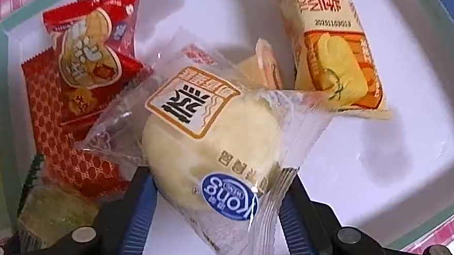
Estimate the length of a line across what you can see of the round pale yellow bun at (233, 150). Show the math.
True size: about 4.6 cm
Endpoints: (150, 168), (280, 140)
Size in pixels = sqrt((280 - 150)^2 + (168 - 140)^2) = 133 px
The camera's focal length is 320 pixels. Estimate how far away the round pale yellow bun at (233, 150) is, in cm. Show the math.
Depth = focal length * true size / size in pixels = 320 * 4.6 / 133 = 11.1 cm
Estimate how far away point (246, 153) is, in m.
0.102
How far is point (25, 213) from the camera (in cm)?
14.2
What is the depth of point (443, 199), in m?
0.148
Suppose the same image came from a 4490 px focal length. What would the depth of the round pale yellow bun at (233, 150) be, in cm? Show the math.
Depth = focal length * true size / size in pixels = 4490 * 4.6 / 133 = 155.3 cm
